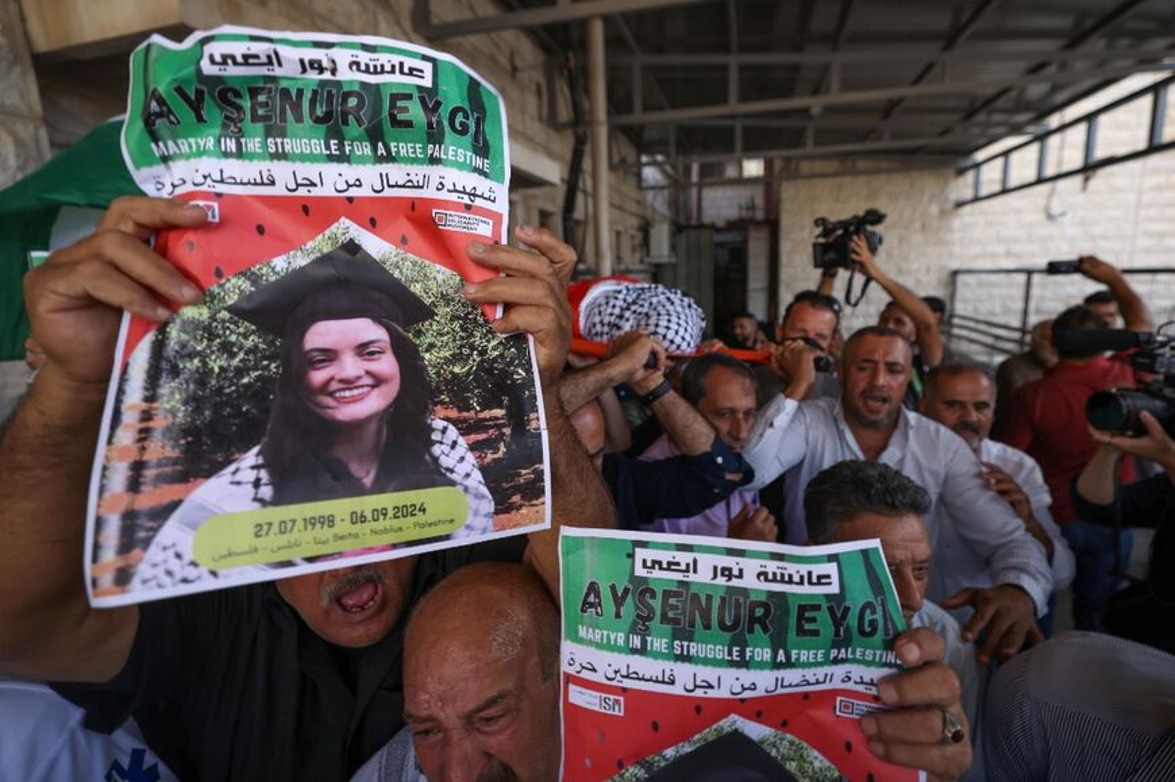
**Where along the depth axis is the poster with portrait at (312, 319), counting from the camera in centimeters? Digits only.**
54.8

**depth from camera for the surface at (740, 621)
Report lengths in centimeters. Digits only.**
60.2

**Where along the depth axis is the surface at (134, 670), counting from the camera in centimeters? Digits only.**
78.6

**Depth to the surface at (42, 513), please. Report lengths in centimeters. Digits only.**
57.9

